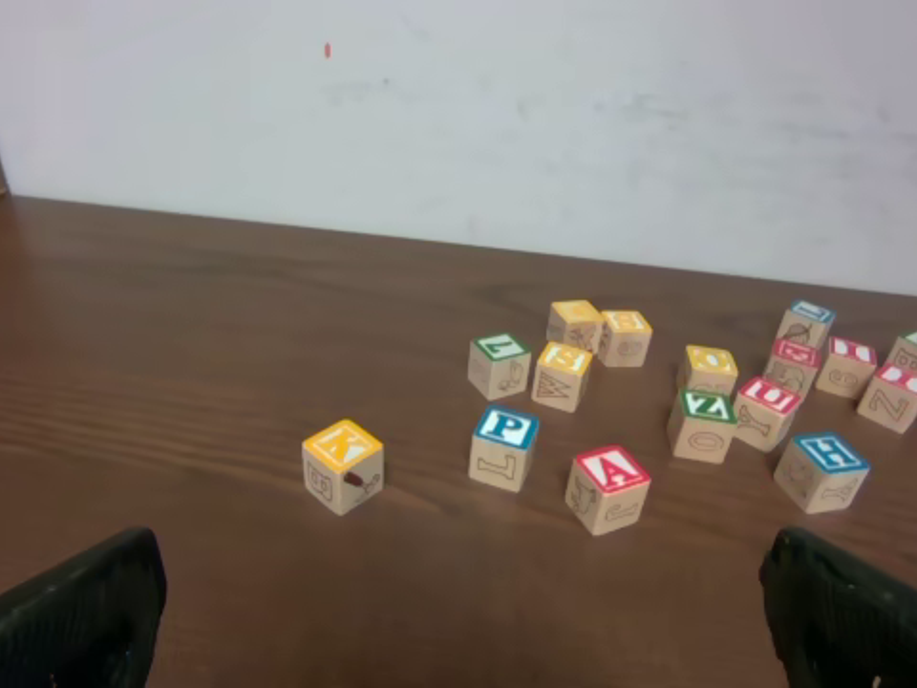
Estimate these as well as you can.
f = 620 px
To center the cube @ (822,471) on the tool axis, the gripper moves 19.0 cm to the right and 12.9 cm down.
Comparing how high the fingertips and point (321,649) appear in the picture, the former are higher.
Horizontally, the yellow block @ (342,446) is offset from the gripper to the left.
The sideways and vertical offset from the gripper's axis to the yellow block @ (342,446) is 5.8 cm to the left and 11.1 cm down.
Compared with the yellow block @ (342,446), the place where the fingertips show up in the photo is lower.
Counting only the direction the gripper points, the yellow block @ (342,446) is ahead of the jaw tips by 18.7 cm.
